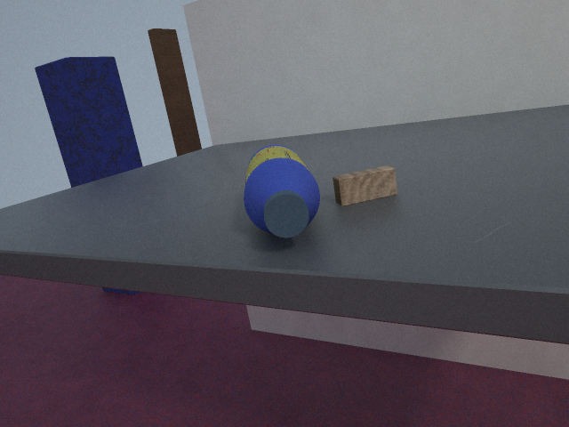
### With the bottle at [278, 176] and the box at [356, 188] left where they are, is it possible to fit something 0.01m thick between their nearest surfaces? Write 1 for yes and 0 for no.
1

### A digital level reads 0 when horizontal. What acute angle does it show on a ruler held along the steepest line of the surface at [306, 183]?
63°

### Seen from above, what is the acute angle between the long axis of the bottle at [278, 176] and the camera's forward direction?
1°

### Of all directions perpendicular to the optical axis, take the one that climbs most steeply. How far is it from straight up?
15°

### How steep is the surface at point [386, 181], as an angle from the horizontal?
90°

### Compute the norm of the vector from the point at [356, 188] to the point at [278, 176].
0.11m

